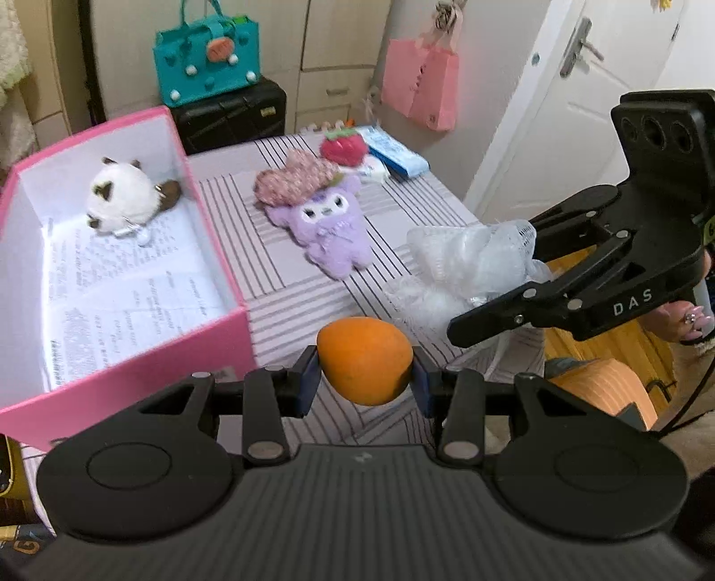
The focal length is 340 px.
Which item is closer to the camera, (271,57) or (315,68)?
(271,57)

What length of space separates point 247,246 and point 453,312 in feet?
0.758

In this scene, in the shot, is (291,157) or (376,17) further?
(376,17)

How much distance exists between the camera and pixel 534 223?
20.5cm

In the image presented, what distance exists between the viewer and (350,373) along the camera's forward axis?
0.422ft

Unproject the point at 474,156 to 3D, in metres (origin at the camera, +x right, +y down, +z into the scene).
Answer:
(0.354, -0.373, 0.934)

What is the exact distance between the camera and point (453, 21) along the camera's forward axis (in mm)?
748

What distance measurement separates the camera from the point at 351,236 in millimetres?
315

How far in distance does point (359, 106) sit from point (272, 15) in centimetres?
54.2

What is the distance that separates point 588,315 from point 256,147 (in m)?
0.445

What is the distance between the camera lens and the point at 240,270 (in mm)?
306

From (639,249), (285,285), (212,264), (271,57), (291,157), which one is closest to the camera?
(639,249)

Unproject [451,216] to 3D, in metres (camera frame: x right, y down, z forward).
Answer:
(0.119, -0.078, 0.414)

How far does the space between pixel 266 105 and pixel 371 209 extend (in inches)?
25.94

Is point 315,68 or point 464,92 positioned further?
point 315,68

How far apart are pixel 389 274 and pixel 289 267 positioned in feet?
0.328

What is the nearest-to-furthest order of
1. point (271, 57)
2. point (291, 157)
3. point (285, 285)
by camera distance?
point (285, 285)
point (291, 157)
point (271, 57)

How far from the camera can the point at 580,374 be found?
1.987 feet

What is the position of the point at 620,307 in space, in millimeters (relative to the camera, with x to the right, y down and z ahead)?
(110, 13, 108)

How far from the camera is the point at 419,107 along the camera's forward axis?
37.55 inches

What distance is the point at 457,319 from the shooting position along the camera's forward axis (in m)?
0.160

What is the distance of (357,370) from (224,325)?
0.075 meters

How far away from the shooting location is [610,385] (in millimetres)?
525
